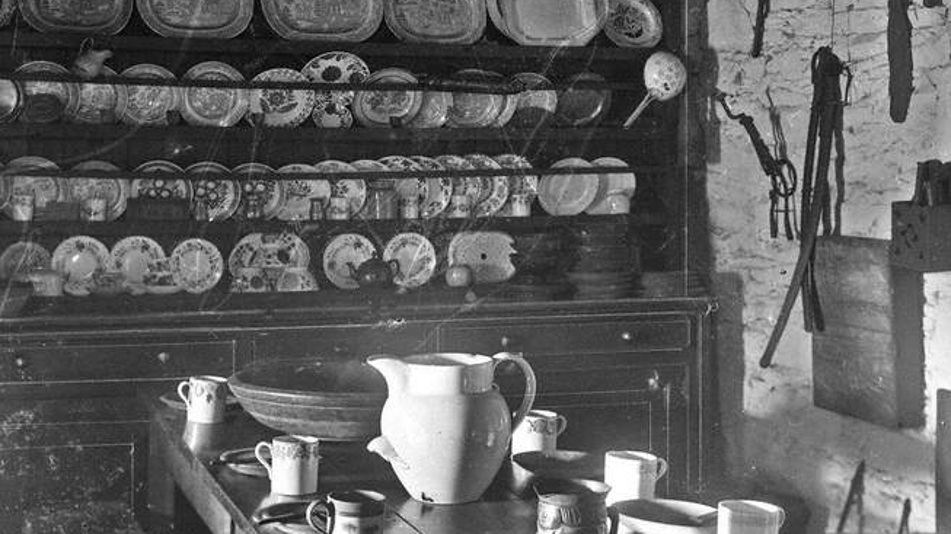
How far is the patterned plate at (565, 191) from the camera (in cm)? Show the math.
Edge pixels: (537, 187), (601, 187)
Actual size ≈ 25.7 cm
Size in pixels = 601 − 537 = 64 px
Focal length ≈ 1280 px
Depth = focal length × actual size ÷ size in pixels = 1280 × 25.7 ÷ 64 = 514.0 cm
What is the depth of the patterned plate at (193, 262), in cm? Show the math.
Edge pixels: (169, 266), (225, 266)
Actual size ≈ 20.6 cm
Size in pixels = 225 − 169 = 56 px
Depth = focal length × actual size ÷ size in pixels = 1280 × 20.6 ÷ 56 = 470.9 cm
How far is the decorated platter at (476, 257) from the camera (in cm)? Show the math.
Edge pixels: (445, 253), (516, 253)
Actual size ≈ 27.5 cm
Size in pixels = 516 − 445 = 71 px
Depth = focal length × actual size ÷ size in pixels = 1280 × 27.5 ÷ 71 = 495.8 cm
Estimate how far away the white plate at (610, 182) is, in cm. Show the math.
Edge pixels: (612, 157), (612, 215)
Actual size ≈ 23.6 cm
Size in pixels = 215 − 157 = 58 px
Depth = focal length × actual size ÷ size in pixels = 1280 × 23.6 ÷ 58 = 520.8 cm
